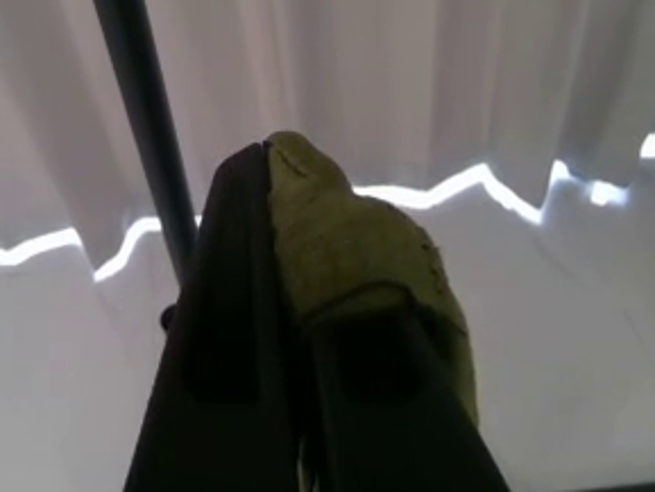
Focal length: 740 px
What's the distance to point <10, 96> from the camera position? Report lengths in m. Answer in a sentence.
I'd estimate 1.04 m.

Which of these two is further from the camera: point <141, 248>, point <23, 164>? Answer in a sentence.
That would be point <141, 248>.

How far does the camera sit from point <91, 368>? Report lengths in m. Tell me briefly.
Around 1.27 m.

